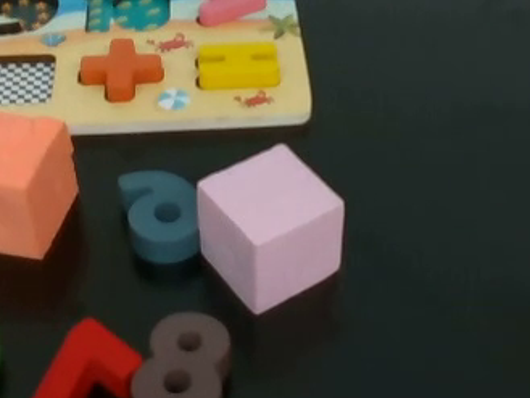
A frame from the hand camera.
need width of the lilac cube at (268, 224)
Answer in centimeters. 5.6 centimeters
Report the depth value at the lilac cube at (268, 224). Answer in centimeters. 33.3 centimeters
